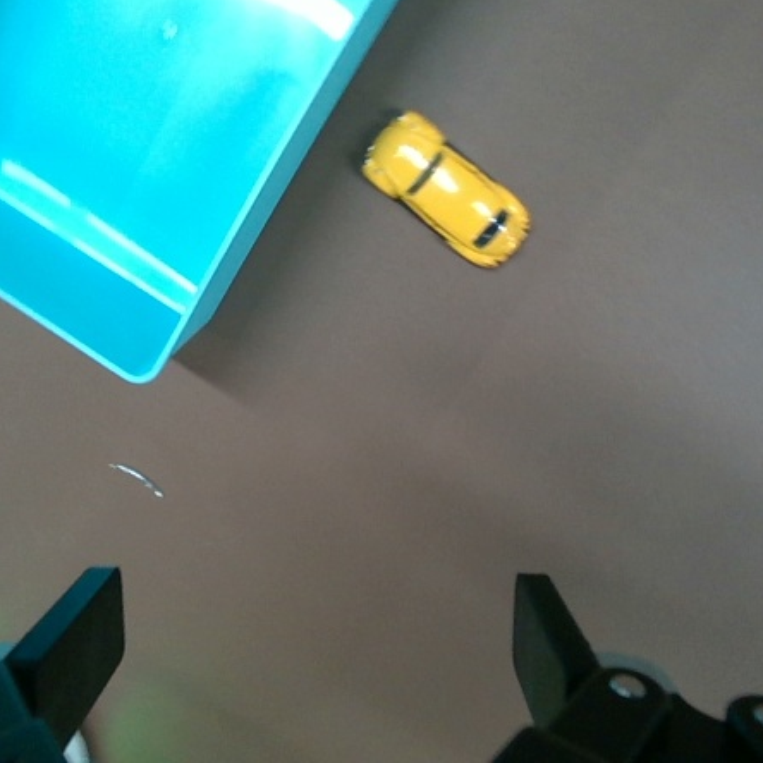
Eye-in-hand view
Prompt: If the goal is alignment with the yellow beetle car, is the correct sideways move for the gripper right or left?
Response: Right.

Prompt: Does pushing the gripper 10 centimetres ahead make its fingertips overshoot the teal bin @ [83, 117]?
Response: Nope.

Prompt: To back off from the teal bin @ [83, 117], should the gripper slide right or left?
Response: Right.

Prompt: If the gripper travels 11 centimetres the way it's pointing, do its fingertips stop short of the point level with the yellow beetle car?
Response: Yep.

